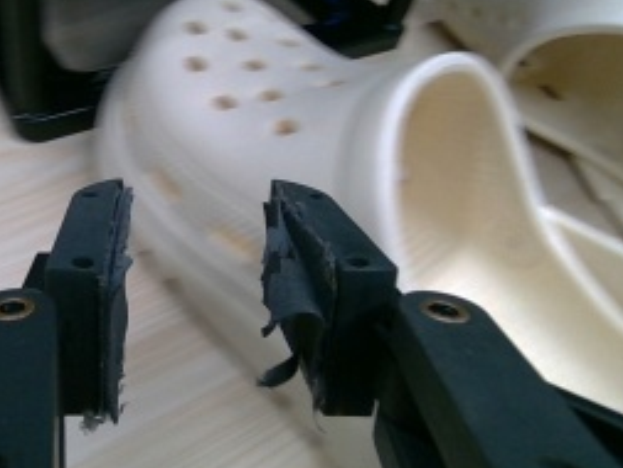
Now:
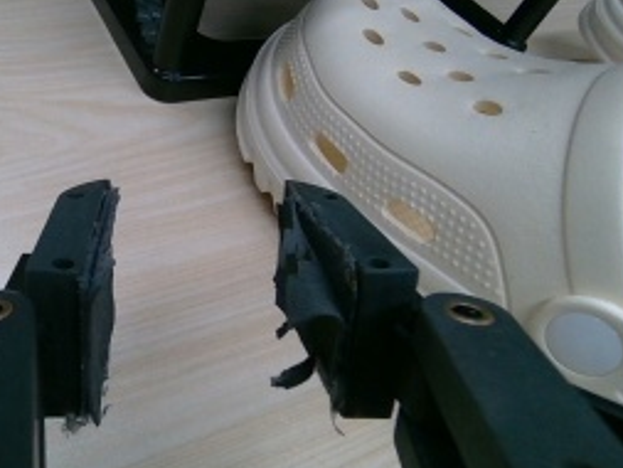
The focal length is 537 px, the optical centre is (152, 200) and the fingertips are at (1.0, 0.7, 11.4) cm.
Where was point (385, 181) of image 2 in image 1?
[209, 205]
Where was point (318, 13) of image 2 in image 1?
[146, 47]
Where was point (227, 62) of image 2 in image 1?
[91, 95]
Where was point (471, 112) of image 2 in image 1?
[268, 134]
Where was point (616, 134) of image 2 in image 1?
[377, 147]
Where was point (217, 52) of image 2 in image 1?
[81, 87]
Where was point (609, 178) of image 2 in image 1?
[372, 195]
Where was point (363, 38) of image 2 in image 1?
[184, 67]
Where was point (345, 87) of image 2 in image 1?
[166, 120]
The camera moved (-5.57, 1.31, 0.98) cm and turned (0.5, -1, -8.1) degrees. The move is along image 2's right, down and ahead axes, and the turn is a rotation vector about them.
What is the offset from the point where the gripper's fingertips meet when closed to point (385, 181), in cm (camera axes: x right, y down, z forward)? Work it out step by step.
In image 1: (209, 205)
Lens distortion: small
Corrected for the turn = (209, 205) rotated by (-0.5, 1, 8.1) degrees = (217, 218)
Parallax in x = 217 - 385 = -168 px
Pixels from centre = 217 - 152 = 65 px
Depth = (focal length * move right - pixels from centre * move ahead) / parallax = (537 * (-5.57) - 65 * 0.98) / (-168) = (-2991.09 - 63.7) / (-168) = -3054.79 / (-168) = 18.2 cm
Right of the camera = (x - centre x) * depth / focal length = (385 - 152) * 18.2 / 537 = 7.9 cm
Down from the camera = (y - centre y) * depth / focal length = (181 - 200) * 18.2 / 537 = -0.6 cm
Offset = (right, down, depth) - fingertips = (7.9, -0.6, 18.2) - (1.0, 0.7, 11.4) = (6.9, -1.3, 6.8) cm
If I closed now, would that point be between the fingertips? no
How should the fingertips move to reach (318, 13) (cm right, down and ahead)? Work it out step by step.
In image 1: (146, 47)
Lens distortion: small
Corrected for the turn = (146, 47) rotated by (-0.5, 1, 8.1) degrees = (177, 53)
Parallax in x = 177 - 318 = -141 px
Pixels from centre = 177 - 152 = 25 px
Depth = (focal length * move right - pixels from centre * move ahead) / parallax = (537 * (-5.57) - 25 * 0.98) / (-141) = (-2991.09 - 24.5) / (-141) = -3015.59 / (-141) = 21.4 cm
Right of the camera = (x - centre x) * depth / focal length = (318 - 152) * 21.4 / 537 = 6.6 cm
Down from the camera = (y - centre y) * depth / focal length = (13 - 200) * 21.4 / 537 = -7.5 cm
Offset = (right, down, depth) - fingertips = (6.6, -7.5, 21.4) - (1.0, 0.7, 11.4) = (5.6, -8.2, 10.0) cm
If I closed now, would that point be between the fingertips? no
